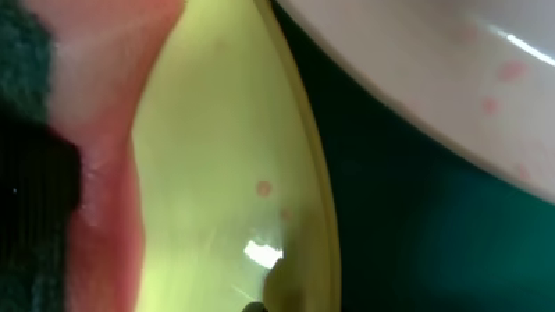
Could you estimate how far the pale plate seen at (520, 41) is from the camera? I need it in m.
About 0.071 metres.
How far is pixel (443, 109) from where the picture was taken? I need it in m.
Close to 0.073 metres.
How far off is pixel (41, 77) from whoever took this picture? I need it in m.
Looks like 0.082 metres.
